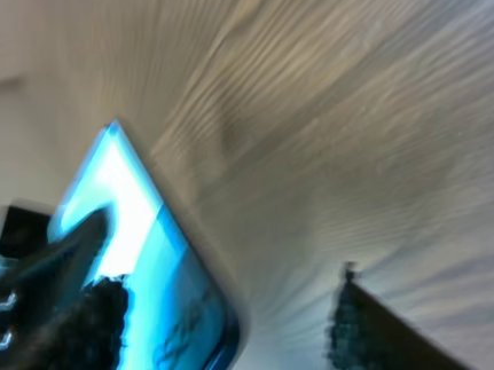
Prompt: How far apart sideways are the gripper tips and the phone near <181, 330>, and in what direction, in millimeters?
Response: left by 15 mm

Prompt: My camera shows the phone near <181, 330>; should I move up or down in this frame to point straight at it?
A) down
B) up
Response: A)

